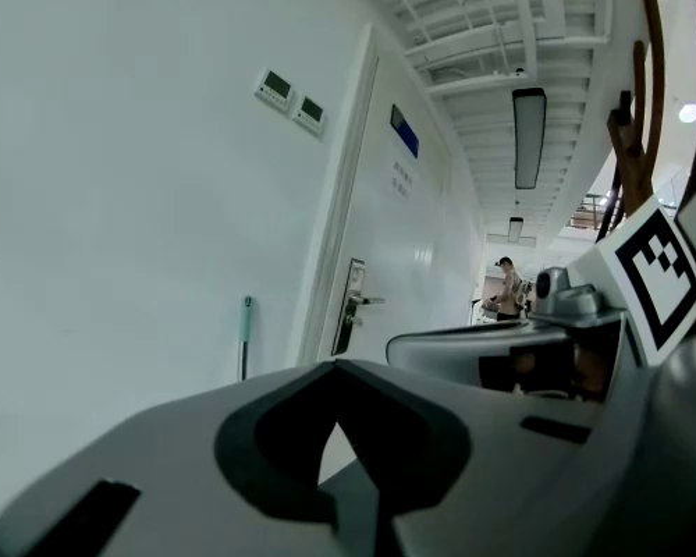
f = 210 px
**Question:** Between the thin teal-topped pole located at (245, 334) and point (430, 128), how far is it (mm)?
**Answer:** 1430 millimetres

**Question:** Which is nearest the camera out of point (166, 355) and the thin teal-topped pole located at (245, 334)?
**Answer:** point (166, 355)

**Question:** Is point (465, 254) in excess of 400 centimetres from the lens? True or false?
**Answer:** false

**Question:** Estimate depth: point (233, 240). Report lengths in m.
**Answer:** 0.394 metres

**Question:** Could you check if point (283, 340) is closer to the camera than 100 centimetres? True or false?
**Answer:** true

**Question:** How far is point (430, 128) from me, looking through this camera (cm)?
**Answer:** 106.6 centimetres

